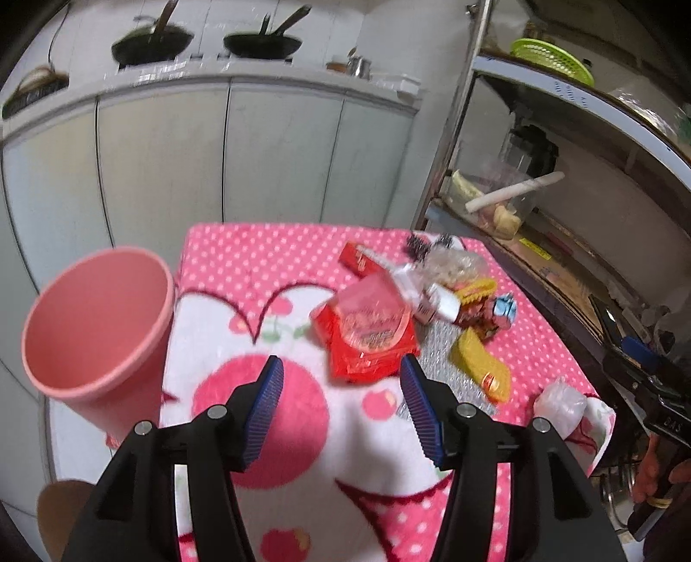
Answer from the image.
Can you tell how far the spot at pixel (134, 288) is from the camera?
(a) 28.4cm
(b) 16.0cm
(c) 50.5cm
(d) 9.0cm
a
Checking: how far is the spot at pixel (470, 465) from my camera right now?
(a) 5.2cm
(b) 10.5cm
a
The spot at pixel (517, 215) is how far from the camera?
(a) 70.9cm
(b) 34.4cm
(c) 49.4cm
c
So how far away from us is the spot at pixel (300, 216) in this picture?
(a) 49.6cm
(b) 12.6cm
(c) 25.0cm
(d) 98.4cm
d
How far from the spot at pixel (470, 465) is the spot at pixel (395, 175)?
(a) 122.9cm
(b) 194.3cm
a
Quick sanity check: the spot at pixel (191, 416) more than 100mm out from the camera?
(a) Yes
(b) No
a
